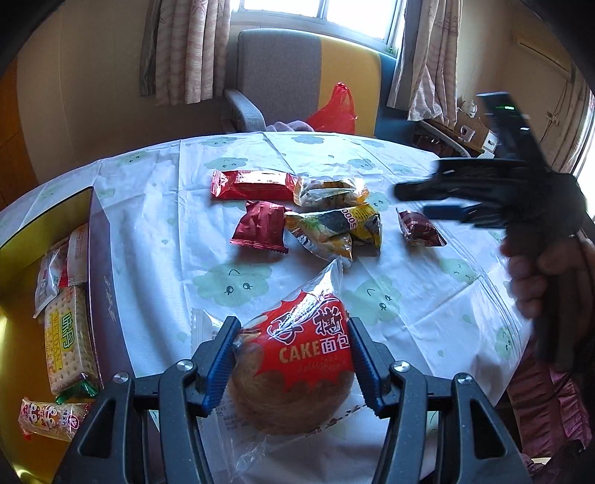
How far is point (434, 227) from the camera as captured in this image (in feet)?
0.803

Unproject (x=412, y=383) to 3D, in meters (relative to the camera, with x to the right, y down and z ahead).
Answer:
(0.041, 0.042, 0.062)

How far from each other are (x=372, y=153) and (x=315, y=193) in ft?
0.945

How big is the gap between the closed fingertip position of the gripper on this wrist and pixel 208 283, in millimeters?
90

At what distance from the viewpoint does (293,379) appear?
0.299 feet

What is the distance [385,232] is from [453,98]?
5.354 feet

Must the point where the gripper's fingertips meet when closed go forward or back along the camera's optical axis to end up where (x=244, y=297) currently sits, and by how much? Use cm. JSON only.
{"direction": "forward", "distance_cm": 5.1}

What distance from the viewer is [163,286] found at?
17.0 centimetres

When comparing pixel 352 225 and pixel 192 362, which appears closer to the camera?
pixel 192 362

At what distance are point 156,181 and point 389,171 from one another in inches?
15.95

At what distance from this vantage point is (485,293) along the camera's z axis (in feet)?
0.726

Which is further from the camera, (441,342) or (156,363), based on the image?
(441,342)

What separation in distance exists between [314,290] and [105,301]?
0.149m

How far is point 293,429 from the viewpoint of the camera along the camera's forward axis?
0.095m

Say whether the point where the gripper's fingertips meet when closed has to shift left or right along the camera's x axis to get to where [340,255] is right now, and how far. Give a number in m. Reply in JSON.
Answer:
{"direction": "right", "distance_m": 0.044}

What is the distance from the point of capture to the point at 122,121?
83.2 centimetres

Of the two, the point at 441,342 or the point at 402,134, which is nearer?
the point at 441,342

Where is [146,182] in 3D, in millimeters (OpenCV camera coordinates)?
(-205, -109, 261)

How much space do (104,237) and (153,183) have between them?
0.405 feet

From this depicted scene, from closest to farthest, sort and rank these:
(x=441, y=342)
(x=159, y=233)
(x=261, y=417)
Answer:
(x=261, y=417) < (x=441, y=342) < (x=159, y=233)

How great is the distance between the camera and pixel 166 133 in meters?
1.011

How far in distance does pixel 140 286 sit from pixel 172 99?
995 mm

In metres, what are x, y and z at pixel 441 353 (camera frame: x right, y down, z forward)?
(0.136, 0.086, 0.164)

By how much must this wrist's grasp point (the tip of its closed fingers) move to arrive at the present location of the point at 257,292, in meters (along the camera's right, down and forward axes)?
(-0.029, -0.008, 0.056)

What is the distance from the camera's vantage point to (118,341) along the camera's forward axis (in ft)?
0.391

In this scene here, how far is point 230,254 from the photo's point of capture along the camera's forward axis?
0.684 feet

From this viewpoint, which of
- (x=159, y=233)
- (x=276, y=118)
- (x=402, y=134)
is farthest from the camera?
(x=402, y=134)
